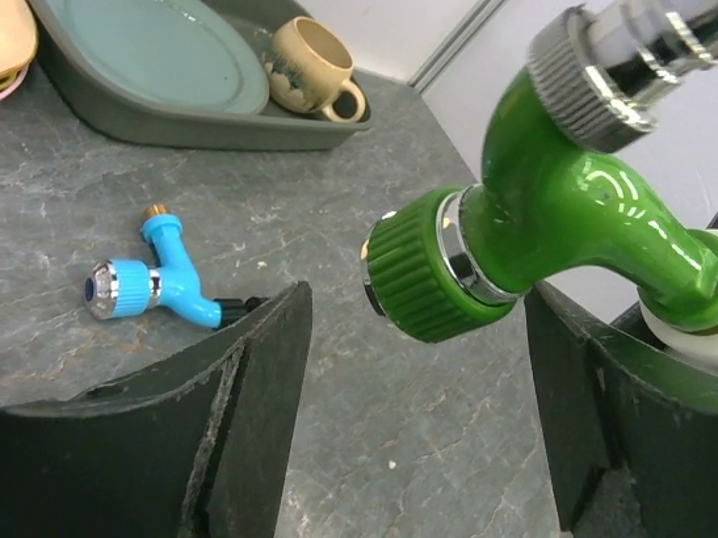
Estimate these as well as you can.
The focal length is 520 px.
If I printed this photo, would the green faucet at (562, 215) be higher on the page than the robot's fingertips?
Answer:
yes
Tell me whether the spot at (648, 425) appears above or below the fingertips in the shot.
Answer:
below
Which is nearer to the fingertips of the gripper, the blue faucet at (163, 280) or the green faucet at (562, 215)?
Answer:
green faucet
